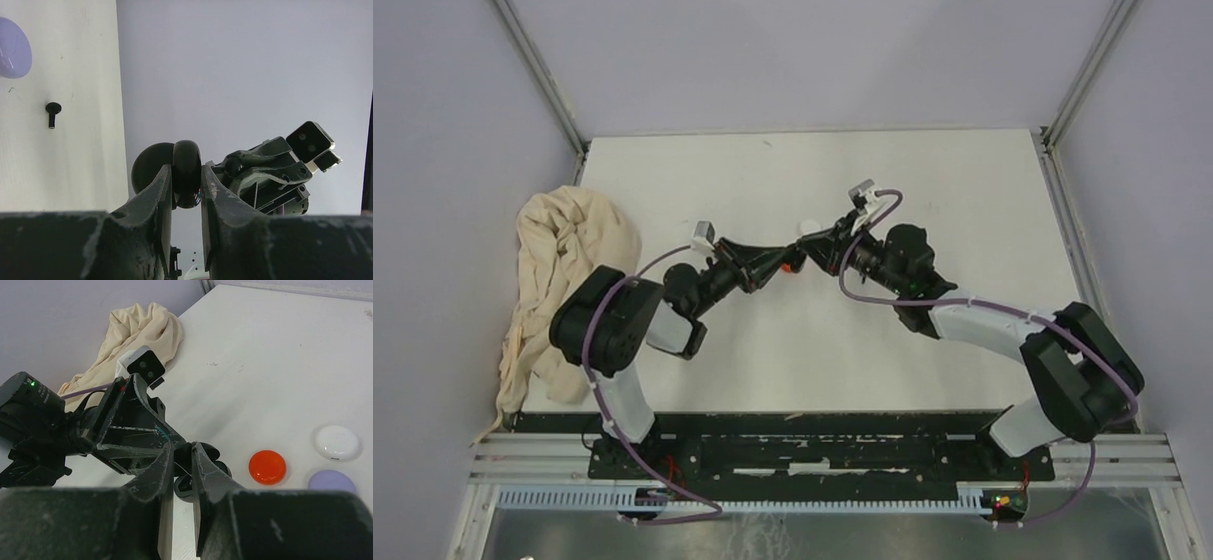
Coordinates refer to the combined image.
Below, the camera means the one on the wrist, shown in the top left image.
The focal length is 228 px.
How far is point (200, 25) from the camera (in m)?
0.754
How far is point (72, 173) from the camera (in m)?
0.340
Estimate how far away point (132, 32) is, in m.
0.744
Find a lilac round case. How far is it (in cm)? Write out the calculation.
Location: (12, 47)
Opposite edges: (16, 24), (16, 78)
Size in pixels = 78 - 24 = 54 px
Actual size: about 4.6 cm
Distance = focal length * actual size / size in pixels = 228 * 4.6 / 54 = 19.4 cm
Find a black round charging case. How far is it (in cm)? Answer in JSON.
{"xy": [186, 160], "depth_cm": 14.3}
